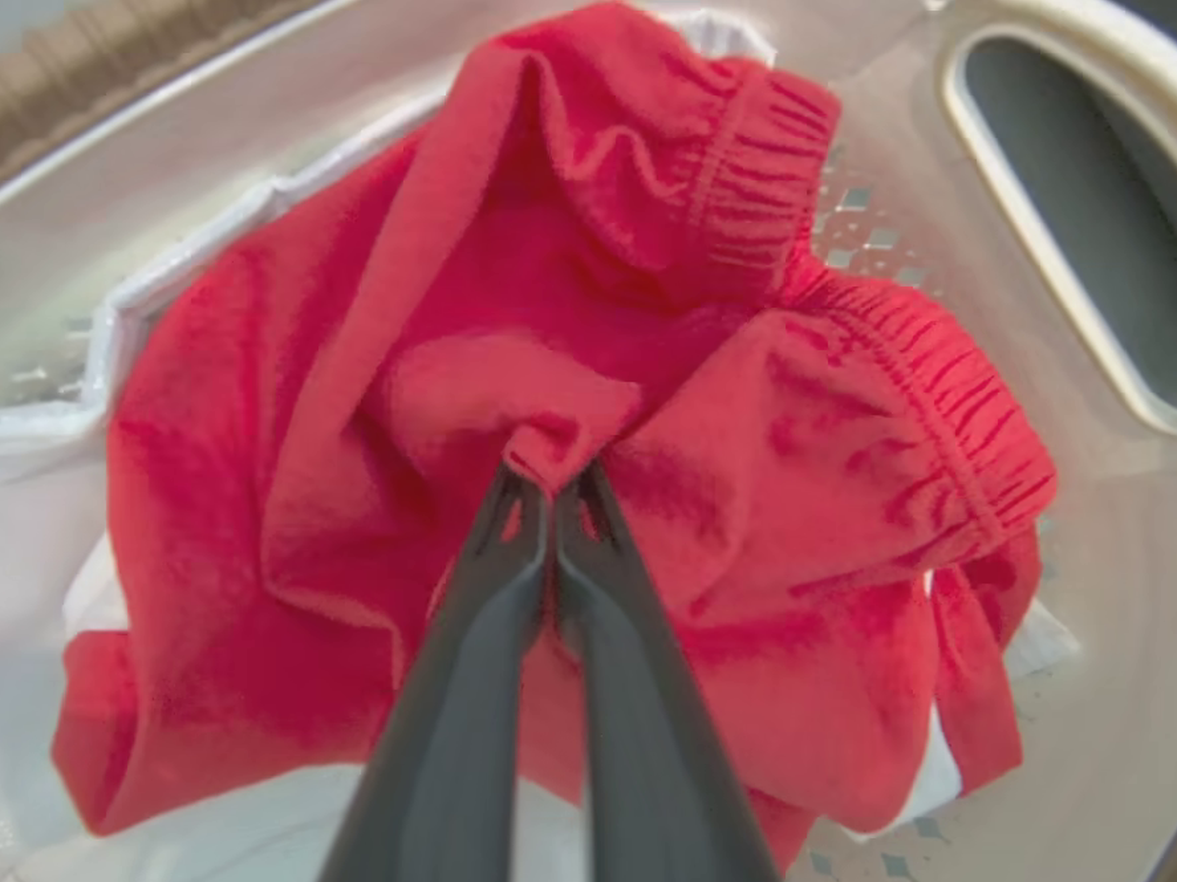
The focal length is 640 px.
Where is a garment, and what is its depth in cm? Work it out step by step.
Pixel: (546, 301)
Opposite edges: (119, 407), (1041, 448)
Apparent span = √((1041 − 119)² + (448 − 407)²) = 923 px
Physical span ≈ 17.5 cm
Distance = focal length × physical span / apparent span = 640 × 17.5 / 923 = 12.1 cm
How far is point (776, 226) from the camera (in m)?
0.115
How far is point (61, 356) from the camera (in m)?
0.115
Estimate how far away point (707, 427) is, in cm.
10.8
